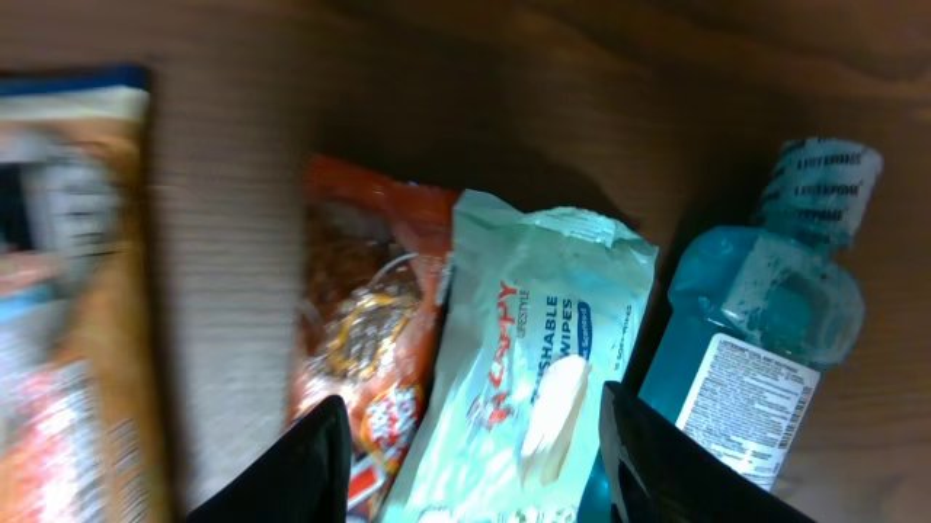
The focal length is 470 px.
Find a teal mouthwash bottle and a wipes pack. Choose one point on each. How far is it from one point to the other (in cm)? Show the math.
Teal mouthwash bottle: at (764, 298), depth ≈ 16.2 cm
Wipes pack: at (554, 266), depth ≈ 14.7 cm
Gap across the image ≈ 7.6 cm
Depth gap = 16.2 − 14.7 = 1.5 cm
Straight-line distance = √(gap across the image² + depth gap²) = √(7.6² + 1.5²) = 7.7 cm
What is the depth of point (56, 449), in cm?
11.2
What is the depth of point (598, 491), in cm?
16.4
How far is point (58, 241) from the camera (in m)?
0.107
